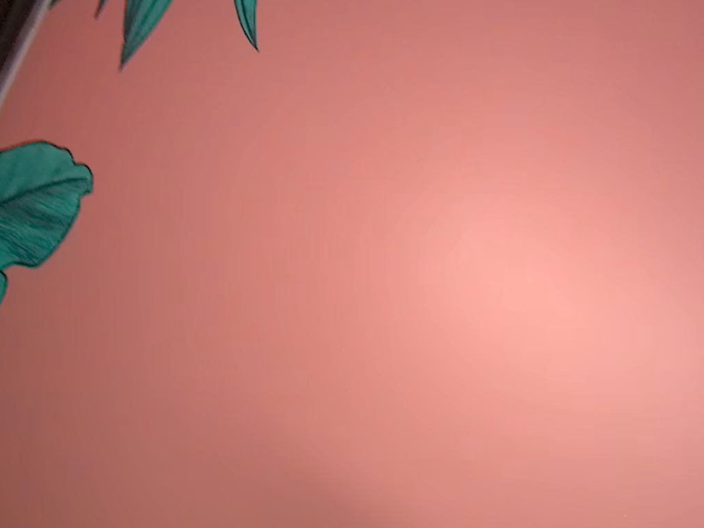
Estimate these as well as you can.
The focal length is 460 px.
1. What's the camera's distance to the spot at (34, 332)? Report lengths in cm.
46.6 centimeters
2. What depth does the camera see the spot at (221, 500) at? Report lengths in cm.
36.0 centimeters
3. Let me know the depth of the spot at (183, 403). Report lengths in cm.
39.2 centimeters
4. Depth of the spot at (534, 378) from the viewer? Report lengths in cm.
29.2 centimeters
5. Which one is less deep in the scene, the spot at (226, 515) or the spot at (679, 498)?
the spot at (679, 498)
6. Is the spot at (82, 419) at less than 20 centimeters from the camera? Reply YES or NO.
NO
